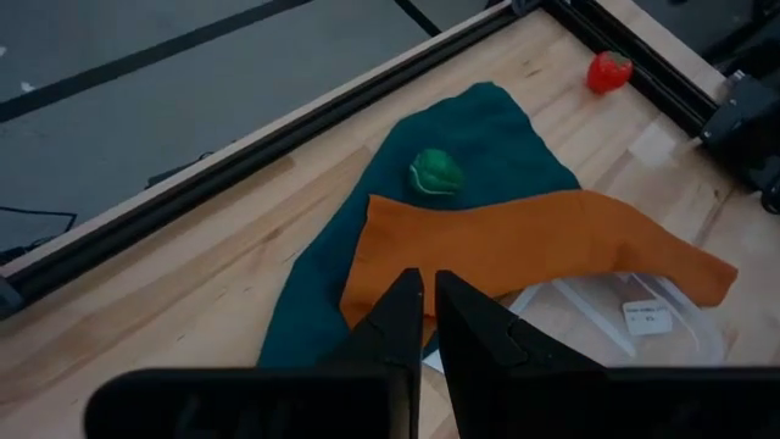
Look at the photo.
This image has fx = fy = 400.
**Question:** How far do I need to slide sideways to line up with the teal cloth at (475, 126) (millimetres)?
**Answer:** Approximately 90 mm to the right.

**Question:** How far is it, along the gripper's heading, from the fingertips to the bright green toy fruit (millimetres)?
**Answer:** 299 mm.

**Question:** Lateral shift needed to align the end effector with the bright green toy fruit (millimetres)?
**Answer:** Roughly 31 mm to the right.

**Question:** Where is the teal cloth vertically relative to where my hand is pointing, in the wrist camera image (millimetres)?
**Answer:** Moving 2 mm up aligns it.

